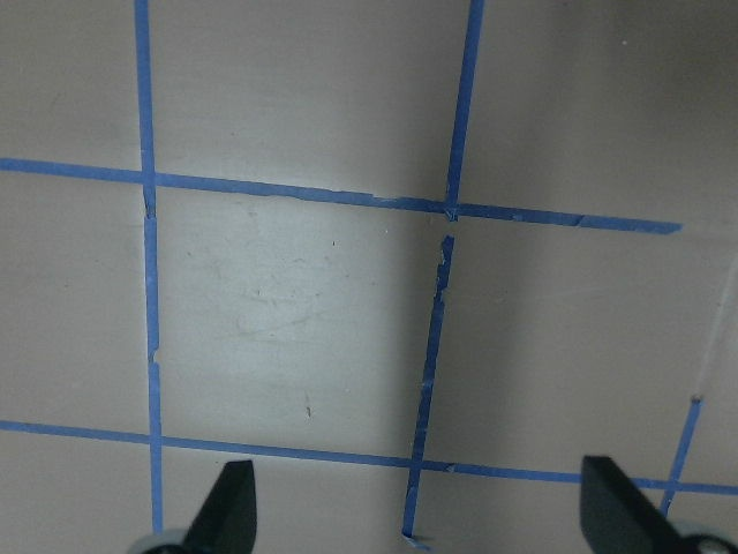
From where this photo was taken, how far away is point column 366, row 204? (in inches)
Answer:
16.8
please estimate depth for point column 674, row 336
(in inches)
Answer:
17.9
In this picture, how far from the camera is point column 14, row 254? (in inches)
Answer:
17.4
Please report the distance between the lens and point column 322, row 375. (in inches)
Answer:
18.6
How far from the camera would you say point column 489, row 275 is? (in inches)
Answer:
17.4
